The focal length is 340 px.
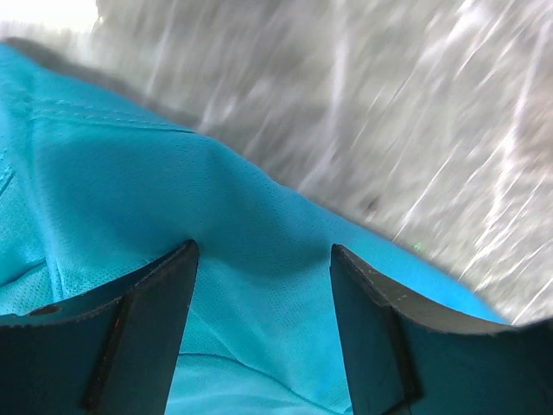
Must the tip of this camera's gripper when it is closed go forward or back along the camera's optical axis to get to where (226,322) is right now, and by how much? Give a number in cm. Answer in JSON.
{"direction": "forward", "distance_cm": 2.1}

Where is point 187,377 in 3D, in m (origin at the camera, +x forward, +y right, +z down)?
(0.175, -0.046, 0.087)

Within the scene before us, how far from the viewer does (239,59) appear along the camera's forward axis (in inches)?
4.84

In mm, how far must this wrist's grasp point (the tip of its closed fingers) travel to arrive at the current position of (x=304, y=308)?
50

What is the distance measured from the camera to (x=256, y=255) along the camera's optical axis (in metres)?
0.157

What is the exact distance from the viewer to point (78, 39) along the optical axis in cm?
10.5

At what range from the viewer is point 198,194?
13.9 centimetres

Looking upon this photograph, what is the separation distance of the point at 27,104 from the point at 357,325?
0.412ft

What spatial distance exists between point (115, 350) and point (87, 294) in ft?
0.062

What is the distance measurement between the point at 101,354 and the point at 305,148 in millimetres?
109

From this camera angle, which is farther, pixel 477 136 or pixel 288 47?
pixel 477 136

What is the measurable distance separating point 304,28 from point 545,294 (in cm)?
30.4

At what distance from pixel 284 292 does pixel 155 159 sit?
89 mm

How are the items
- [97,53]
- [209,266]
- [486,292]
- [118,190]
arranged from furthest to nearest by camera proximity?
[486,292] > [209,266] > [118,190] > [97,53]

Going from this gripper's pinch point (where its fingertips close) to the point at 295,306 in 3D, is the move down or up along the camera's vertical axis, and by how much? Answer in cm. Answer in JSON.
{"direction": "down", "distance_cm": 3.3}

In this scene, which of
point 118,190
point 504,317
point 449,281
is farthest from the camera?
point 504,317

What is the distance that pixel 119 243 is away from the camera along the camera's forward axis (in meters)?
0.136

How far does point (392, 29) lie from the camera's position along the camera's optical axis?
0.444 ft

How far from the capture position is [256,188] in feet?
0.476

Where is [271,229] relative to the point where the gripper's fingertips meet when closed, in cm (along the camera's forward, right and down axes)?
(0.5, 0.4, -0.9)

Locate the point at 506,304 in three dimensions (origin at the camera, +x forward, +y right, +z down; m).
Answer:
(0.271, 0.188, 0.077)

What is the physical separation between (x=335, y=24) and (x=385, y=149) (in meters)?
0.062

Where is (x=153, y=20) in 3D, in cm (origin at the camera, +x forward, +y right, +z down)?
(10.9, -4.0, -6.2)

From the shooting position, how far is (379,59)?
0.140m

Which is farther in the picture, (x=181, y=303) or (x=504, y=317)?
(x=504, y=317)

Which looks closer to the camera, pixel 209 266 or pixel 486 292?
pixel 209 266

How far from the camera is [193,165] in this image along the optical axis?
0.438ft
